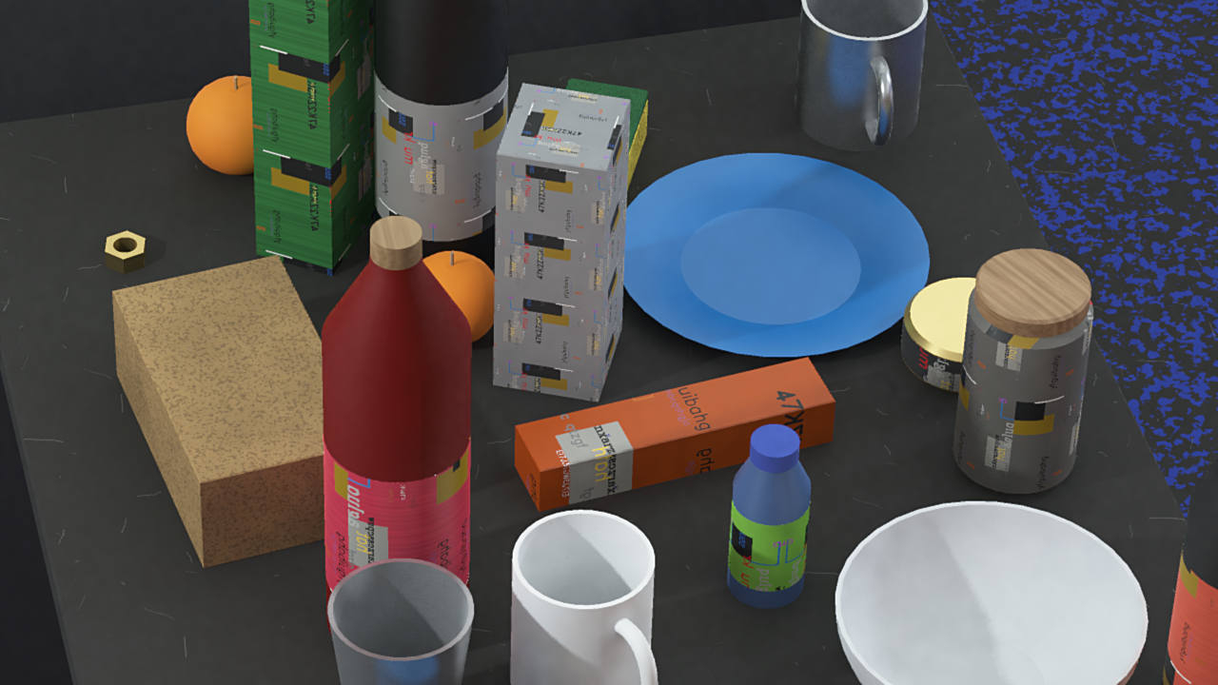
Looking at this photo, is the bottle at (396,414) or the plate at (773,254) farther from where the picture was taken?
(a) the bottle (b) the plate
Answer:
(b) the plate
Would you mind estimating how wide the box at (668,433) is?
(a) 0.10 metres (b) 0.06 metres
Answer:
(b) 0.06 metres
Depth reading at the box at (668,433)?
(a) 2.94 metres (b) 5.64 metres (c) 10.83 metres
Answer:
(a) 2.94 metres
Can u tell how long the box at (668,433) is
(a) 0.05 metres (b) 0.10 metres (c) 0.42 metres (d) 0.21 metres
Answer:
(d) 0.21 metres
